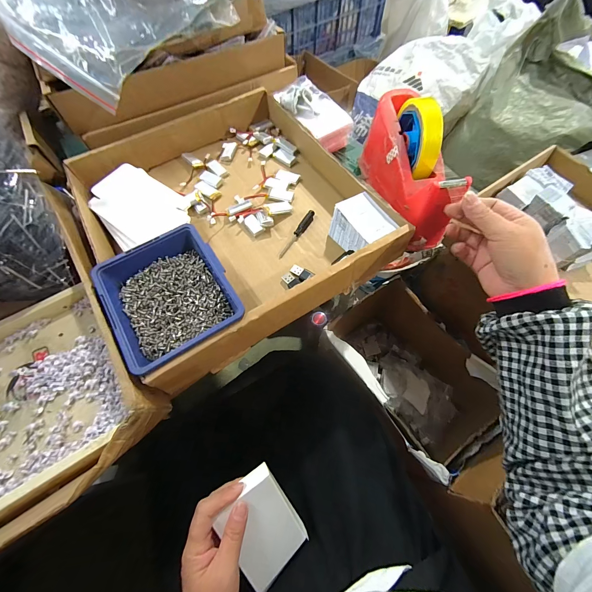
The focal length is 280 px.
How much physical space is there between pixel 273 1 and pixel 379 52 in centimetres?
65.6

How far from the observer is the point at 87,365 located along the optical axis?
30.6 centimetres

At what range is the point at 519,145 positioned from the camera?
87.0 cm

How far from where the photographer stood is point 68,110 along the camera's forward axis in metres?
0.40

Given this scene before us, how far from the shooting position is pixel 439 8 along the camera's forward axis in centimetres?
113.8

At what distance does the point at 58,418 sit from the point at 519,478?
46.2 centimetres

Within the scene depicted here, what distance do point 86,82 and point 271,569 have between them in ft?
1.99

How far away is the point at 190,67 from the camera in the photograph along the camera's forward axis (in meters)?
0.44

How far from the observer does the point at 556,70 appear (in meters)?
0.85

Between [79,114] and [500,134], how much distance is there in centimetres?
111.7

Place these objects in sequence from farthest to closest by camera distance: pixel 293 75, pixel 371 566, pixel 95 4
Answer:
pixel 293 75, pixel 95 4, pixel 371 566

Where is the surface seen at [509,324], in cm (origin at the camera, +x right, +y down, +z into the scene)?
(19.3, 2.6, 24.8)

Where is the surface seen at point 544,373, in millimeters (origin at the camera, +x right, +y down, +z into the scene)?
(206, 64, 228)

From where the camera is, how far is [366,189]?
369 millimetres

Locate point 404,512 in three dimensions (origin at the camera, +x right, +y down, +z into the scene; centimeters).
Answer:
(14.4, 28.8, 36.6)

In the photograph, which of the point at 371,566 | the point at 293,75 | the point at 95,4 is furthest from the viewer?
the point at 293,75

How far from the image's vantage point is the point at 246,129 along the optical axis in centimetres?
50.5

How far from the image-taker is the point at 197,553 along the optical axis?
0.841 ft

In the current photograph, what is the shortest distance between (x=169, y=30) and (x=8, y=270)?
1.199 feet

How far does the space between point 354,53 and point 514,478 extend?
1718 mm

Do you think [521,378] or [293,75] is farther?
[293,75]

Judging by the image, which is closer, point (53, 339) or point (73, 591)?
point (53, 339)

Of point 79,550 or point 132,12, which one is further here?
point 79,550
